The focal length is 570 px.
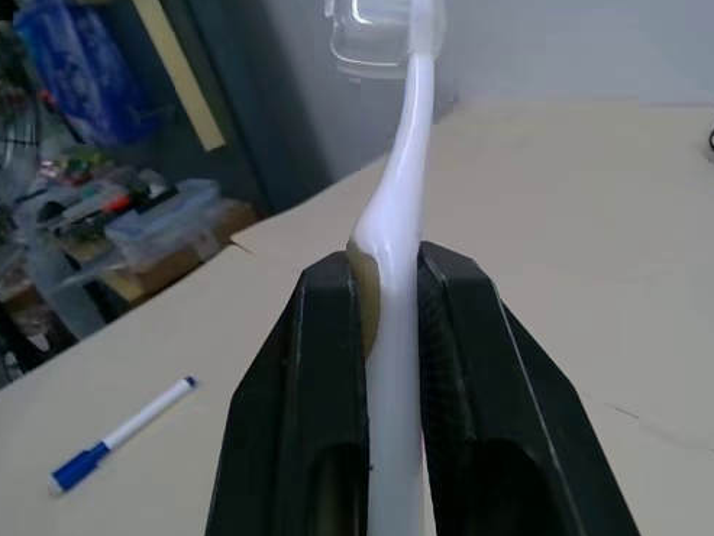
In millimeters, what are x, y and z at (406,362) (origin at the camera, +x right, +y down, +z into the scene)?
(7, 14, 83)

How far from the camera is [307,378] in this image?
6.4 centimetres

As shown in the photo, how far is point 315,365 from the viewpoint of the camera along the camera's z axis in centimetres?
6.5

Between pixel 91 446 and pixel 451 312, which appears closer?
pixel 451 312

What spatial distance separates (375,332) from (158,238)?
3.411 feet

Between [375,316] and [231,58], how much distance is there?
98.9cm

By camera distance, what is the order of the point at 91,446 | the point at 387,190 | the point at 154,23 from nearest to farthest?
the point at 387,190 < the point at 91,446 < the point at 154,23

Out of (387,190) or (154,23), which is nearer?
(387,190)

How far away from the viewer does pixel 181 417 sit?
42.3 centimetres

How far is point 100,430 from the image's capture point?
1.462 ft

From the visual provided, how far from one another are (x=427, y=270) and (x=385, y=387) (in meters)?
0.018

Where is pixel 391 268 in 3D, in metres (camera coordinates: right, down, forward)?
(0.005, 0.000, 0.088)

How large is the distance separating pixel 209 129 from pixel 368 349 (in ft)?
3.351

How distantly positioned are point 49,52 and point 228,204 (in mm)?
468

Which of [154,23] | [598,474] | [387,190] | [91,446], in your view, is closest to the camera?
[598,474]

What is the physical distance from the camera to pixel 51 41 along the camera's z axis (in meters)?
1.082

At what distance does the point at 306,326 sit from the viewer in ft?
0.229

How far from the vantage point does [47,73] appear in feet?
3.741

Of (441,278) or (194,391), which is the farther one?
(194,391)

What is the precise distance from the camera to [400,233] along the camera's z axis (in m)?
0.091

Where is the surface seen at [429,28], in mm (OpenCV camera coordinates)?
(16, -52, 123)

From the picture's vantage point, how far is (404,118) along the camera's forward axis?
11.3cm
